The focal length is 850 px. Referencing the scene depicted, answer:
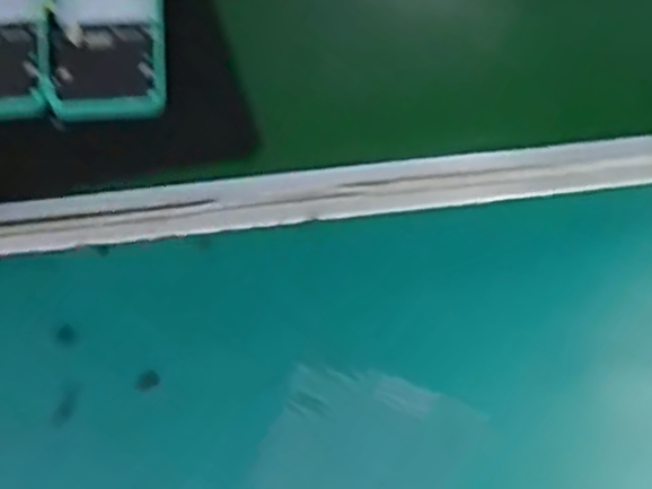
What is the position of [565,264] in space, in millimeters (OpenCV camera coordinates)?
(155, 12, 565)

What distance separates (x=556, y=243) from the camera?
1.851 feet

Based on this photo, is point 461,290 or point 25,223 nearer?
point 25,223

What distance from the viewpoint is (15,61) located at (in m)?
0.54

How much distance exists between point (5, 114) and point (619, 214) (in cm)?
39.9

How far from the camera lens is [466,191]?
56.2 centimetres

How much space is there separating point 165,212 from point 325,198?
10.1cm

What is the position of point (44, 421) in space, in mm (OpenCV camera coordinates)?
(-153, 95, 464)

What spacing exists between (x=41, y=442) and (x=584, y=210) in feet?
1.18

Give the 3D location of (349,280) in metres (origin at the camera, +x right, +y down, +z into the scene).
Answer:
(0.014, 0.022, 0.546)

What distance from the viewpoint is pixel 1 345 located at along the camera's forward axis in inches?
18.07

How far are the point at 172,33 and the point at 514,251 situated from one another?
0.27m

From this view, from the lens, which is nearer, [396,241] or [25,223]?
[25,223]

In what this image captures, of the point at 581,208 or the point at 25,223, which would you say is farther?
the point at 581,208

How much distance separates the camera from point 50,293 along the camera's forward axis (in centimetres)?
47.2

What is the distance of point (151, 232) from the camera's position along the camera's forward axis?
0.51m

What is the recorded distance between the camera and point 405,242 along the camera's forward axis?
55.3 cm

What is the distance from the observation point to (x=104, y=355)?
0.48 metres

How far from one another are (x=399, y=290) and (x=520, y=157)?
0.13m

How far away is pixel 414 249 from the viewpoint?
55.4cm

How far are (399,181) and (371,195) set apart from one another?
0.90 inches
